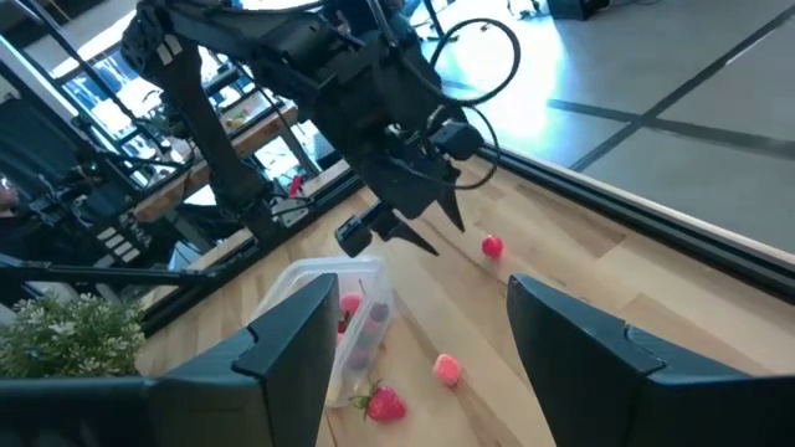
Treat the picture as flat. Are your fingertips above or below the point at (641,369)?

above

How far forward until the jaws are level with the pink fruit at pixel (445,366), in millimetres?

around 203 mm

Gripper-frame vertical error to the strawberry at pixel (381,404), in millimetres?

down 226 mm

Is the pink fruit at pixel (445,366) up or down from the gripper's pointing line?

down

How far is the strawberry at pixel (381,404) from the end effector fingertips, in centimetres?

around 29.6 cm

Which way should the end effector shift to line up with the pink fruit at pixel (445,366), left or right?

right

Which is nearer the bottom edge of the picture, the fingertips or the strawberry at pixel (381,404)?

the strawberry at pixel (381,404)

